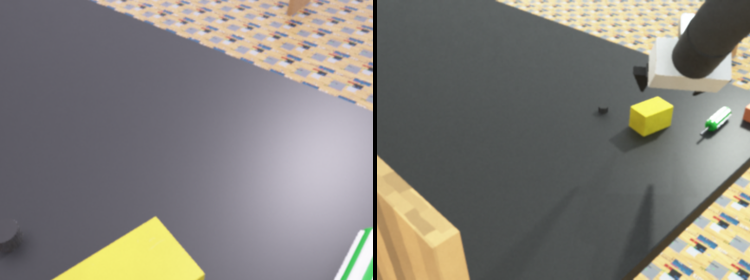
depth of the spot at pixel (368, 122)
Use cm.
Depth: 32.8 centimeters.
The spot at pixel (37, 140) is how far from the camera (cm)?
It's about 31.0 centimeters away.
Length of the straight line joining the spot at pixel (231, 233) and the spot at pixel (368, 122) (cm)?
approx 16.4 centimeters
camera to the spot at pixel (328, 12) distance pls
Use cm.
It's about 233.9 centimeters away.
